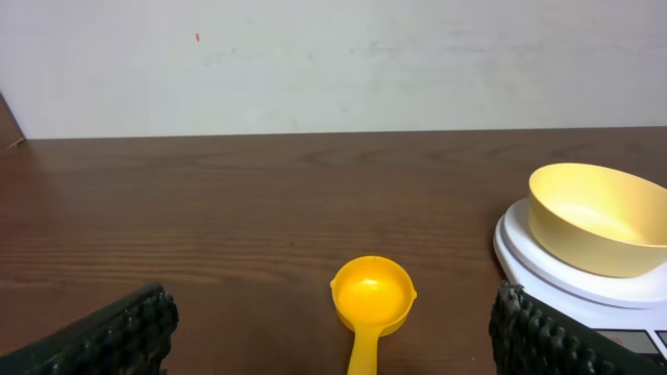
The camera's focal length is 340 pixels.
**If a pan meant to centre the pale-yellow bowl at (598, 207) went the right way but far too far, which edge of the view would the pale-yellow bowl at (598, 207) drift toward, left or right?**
left

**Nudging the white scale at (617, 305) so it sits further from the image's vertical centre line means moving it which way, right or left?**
right

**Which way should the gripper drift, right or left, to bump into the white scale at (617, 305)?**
right

